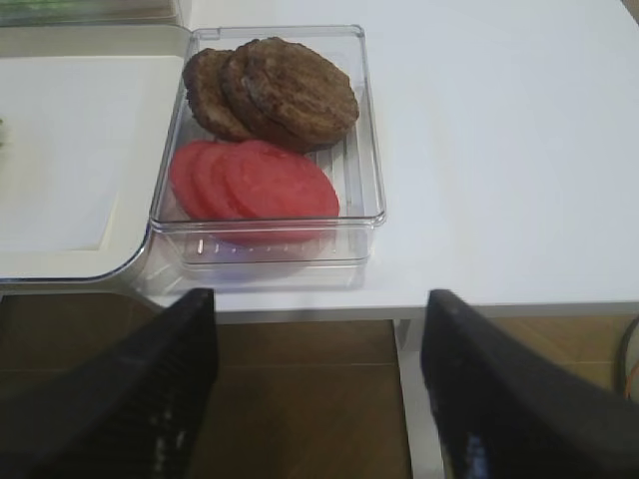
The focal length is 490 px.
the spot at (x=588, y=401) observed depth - 6.9cm
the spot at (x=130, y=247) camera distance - 31.8cm
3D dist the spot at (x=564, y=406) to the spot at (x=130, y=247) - 29.6cm
